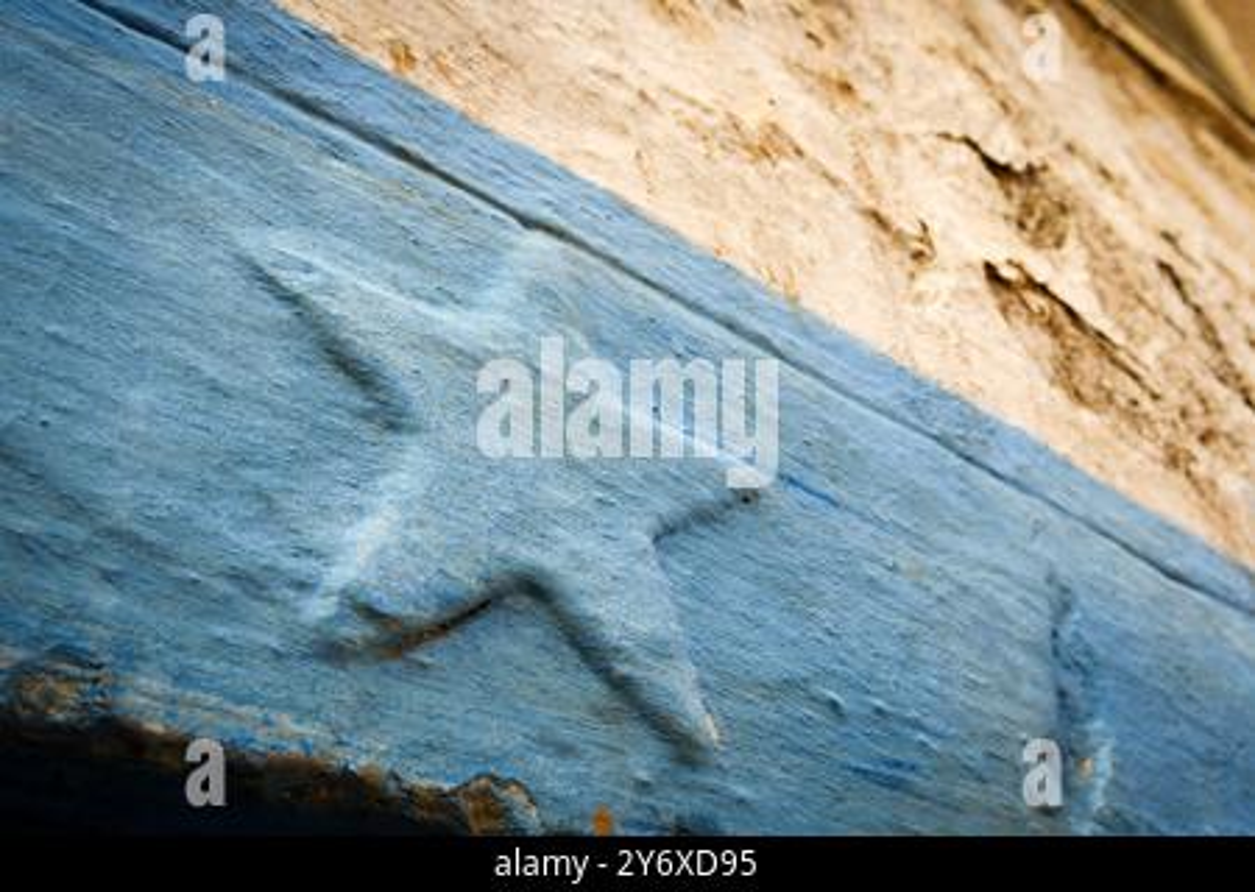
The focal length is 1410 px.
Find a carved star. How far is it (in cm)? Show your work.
Location: (481, 497)
Opposite edges: (291, 235), (704, 748)
Size in pixels = √((704 - 291)² + (748 - 235)²) = 659 px
Real size ≈ 12.0 cm
Distance = focal length × real size / size in pixels = 1410 × 12.0 / 659 = 25.7 cm
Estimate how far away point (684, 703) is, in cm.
26.1
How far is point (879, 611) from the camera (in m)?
0.293
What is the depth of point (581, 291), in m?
0.284
